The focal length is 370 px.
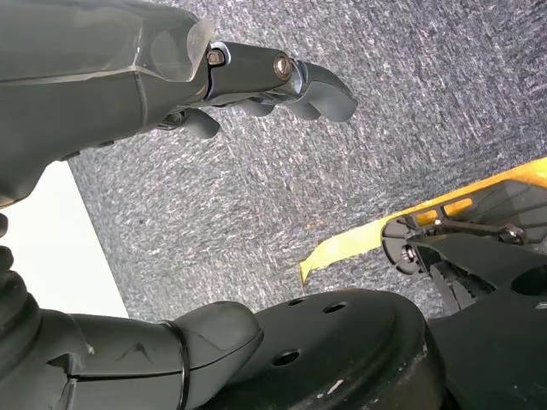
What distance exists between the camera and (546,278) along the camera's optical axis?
20.3 centimetres

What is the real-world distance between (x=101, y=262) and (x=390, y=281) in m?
0.78

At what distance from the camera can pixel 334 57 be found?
1.844 feet

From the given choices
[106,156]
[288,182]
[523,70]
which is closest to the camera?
[523,70]

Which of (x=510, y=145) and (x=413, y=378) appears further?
(x=510, y=145)

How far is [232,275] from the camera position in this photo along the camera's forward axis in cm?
77.2

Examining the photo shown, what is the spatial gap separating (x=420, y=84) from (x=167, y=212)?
577 millimetres

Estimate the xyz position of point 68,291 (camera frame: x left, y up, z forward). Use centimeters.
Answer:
(52.4, -22.2, 91.5)

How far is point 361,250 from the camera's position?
0.61 meters

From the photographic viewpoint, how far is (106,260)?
3.312 ft

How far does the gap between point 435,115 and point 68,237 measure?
2.967ft

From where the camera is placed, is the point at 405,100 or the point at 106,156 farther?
the point at 106,156

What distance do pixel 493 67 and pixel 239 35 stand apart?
396 millimetres

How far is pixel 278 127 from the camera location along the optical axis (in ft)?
2.10

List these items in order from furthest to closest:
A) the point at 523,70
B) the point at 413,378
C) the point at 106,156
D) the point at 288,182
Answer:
the point at 106,156 → the point at 288,182 → the point at 523,70 → the point at 413,378

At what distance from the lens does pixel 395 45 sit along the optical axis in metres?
0.52

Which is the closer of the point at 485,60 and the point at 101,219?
the point at 485,60

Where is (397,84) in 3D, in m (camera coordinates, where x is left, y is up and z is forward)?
(-0.174, 0.169, 0.524)

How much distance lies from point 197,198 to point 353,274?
1.179 feet

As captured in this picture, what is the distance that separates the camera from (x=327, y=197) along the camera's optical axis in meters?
0.62

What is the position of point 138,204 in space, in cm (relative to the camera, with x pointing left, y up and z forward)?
(32.8, 0.1, 88.4)

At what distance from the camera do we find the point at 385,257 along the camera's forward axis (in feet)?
1.93

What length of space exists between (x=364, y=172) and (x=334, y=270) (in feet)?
0.59
